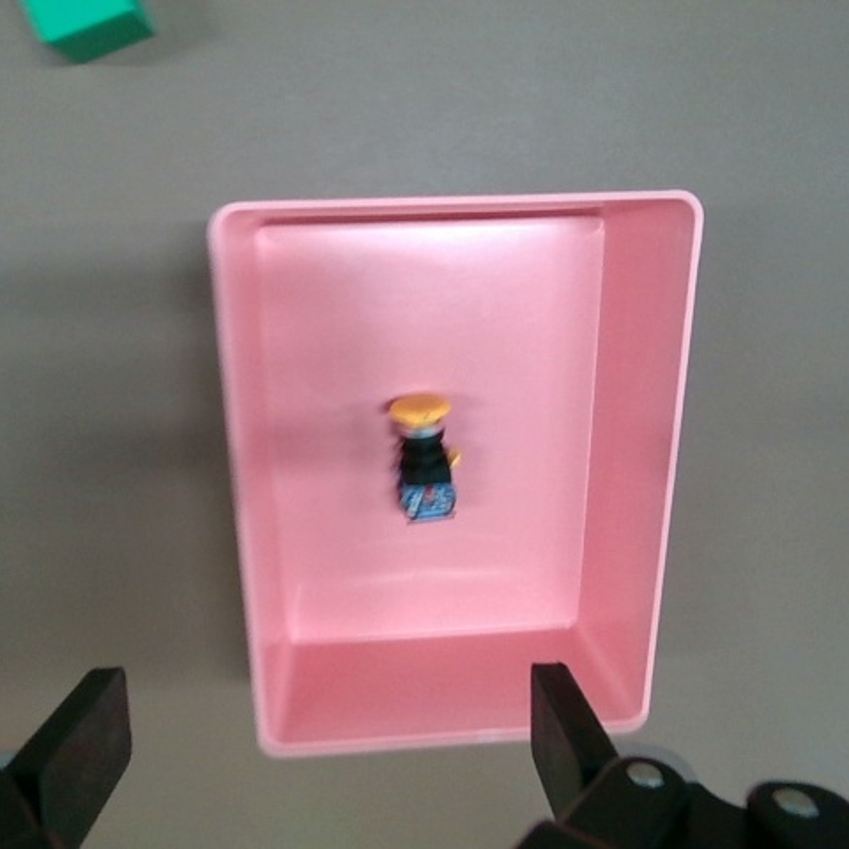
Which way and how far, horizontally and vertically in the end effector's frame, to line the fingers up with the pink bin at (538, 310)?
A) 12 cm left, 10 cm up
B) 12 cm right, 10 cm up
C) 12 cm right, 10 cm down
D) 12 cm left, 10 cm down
B)
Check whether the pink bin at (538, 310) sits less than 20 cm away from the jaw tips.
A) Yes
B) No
B)
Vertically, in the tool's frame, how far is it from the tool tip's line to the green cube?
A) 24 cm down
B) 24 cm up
B)
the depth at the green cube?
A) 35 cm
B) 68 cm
A)
